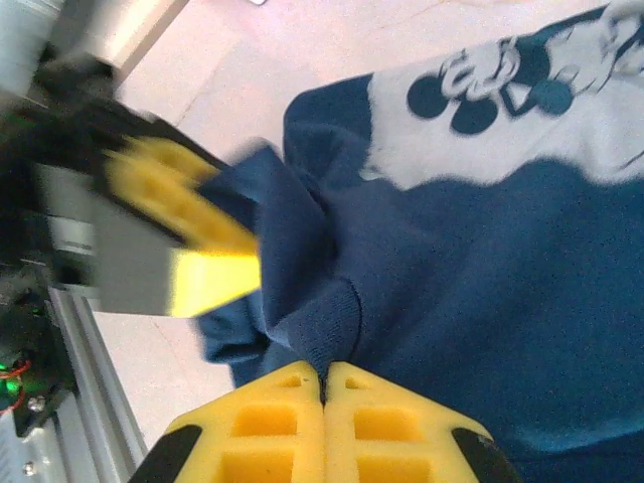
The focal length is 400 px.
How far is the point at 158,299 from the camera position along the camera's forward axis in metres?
0.13

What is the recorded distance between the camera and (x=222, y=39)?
469 millimetres

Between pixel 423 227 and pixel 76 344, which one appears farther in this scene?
pixel 76 344

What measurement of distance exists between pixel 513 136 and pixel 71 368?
40.2cm

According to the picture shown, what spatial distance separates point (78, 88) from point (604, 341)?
22.3cm

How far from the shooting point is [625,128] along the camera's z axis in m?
0.18

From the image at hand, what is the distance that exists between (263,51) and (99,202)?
358 millimetres

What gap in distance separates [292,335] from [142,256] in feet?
0.18

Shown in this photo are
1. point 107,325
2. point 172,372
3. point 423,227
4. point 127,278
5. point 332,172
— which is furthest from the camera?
point 107,325

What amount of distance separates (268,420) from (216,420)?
0.01 m

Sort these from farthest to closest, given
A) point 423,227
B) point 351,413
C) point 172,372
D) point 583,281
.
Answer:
point 172,372, point 423,227, point 583,281, point 351,413

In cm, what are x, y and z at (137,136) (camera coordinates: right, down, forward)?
(-6.4, -3.7, 13.8)

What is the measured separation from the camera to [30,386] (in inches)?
14.43

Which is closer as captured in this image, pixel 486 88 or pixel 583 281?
pixel 583 281

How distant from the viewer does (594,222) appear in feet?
0.55

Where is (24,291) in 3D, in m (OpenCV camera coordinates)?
(-0.324, 0.055, 0.429)

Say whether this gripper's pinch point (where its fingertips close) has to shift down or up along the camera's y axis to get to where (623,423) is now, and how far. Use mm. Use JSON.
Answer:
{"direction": "down", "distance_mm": 31}

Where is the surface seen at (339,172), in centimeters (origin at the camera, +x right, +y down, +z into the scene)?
(1.2, -4.1, 23.8)

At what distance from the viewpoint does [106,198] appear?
113 millimetres

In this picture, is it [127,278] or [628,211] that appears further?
[628,211]

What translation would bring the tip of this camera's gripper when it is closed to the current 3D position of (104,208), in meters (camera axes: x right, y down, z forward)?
(-0.064, -0.043, 0.020)

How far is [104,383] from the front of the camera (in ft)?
1.09

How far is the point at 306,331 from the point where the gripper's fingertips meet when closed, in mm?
15

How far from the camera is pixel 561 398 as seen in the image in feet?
0.49

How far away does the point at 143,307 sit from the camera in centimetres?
13.8

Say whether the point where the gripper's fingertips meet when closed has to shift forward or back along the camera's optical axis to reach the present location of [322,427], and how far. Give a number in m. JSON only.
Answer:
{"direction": "back", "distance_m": 0.030}

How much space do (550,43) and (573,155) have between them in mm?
70
